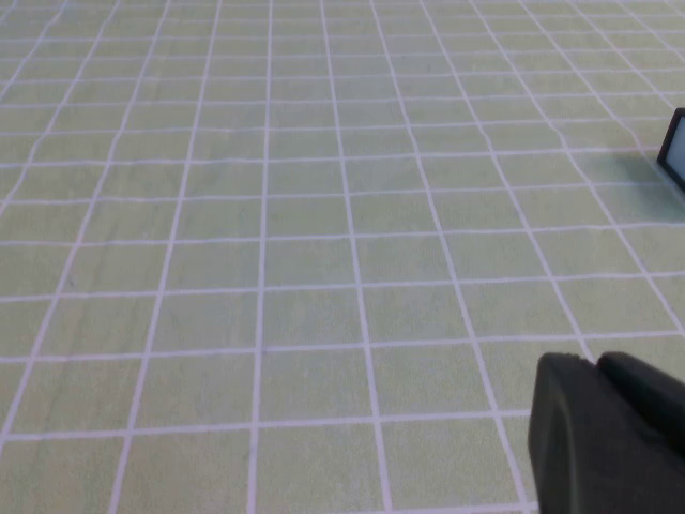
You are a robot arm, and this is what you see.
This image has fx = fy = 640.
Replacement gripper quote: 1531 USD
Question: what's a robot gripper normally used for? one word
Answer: Grasping

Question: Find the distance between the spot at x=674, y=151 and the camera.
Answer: 395mm

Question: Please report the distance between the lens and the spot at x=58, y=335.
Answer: 299mm

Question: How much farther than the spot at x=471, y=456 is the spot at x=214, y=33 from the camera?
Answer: 327mm

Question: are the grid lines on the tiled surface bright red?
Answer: No, the lines are a pale whitish lilac.

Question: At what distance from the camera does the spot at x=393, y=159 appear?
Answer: 418mm

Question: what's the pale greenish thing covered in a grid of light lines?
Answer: It's a tiled surface with light grout lines.

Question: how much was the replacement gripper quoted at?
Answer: The replacement gripper was quoted at 1531 USD.

